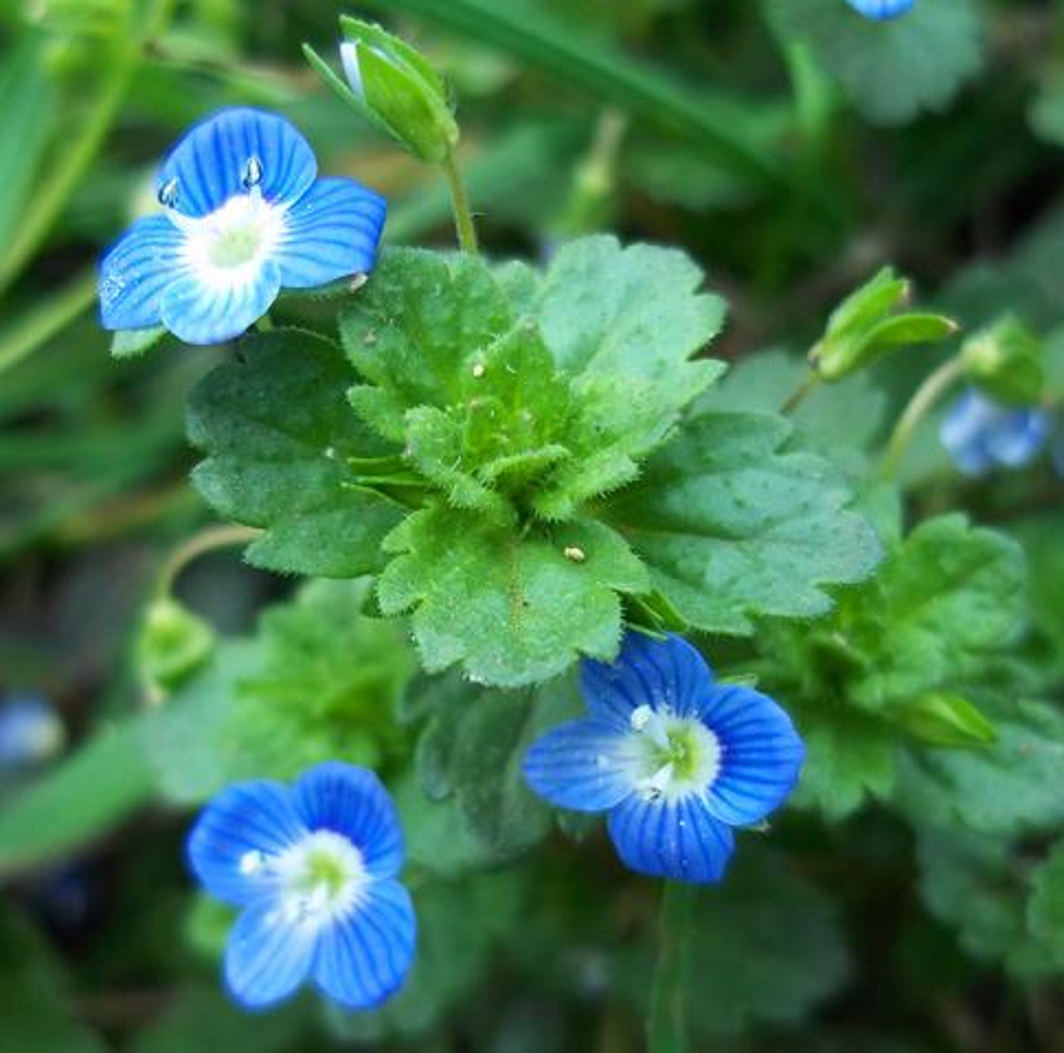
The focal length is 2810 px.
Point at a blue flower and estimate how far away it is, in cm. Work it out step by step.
Location: (235, 231)
Endpoints: (102, 303), (352, 180)
Size in pixels = sqrt((352 - 102)**2 + (303 - 180)**2) = 279 px
True size ~ 1.1 cm
Depth = focal length * true size / size in pixels = 2810 * 1.1 / 279 = 11.1 cm
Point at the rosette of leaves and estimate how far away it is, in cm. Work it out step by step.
Location: (525, 461)
Endpoints: (196, 402), (867, 527)
Size in pixels = sqrt((867 - 196)**2 + (527 - 402)**2) = 683 px
True size ~ 2.6 cm
Depth = focal length * true size / size in pixels = 2810 * 2.6 / 683 = 10.7 cm
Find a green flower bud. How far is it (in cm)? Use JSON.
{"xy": [393, 88], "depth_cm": 10.9}
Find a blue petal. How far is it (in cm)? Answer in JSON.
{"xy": [229, 161], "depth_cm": 11.0}
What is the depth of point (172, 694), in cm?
13.2
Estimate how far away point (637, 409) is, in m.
0.11
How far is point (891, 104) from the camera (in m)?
0.14
